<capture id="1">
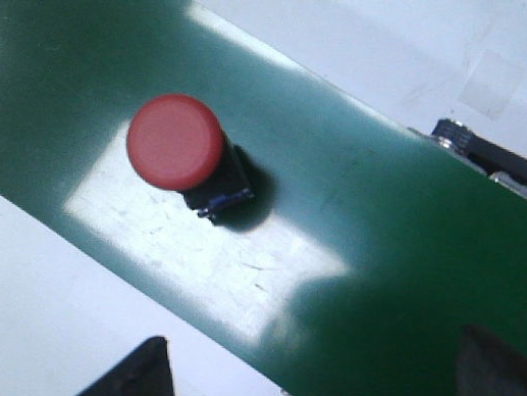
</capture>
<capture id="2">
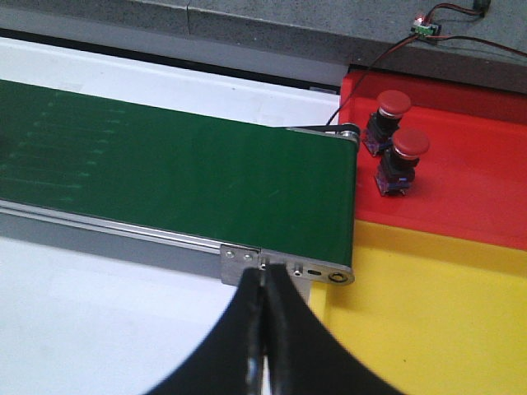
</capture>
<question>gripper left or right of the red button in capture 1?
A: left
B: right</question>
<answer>B</answer>
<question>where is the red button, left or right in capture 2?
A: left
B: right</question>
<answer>B</answer>
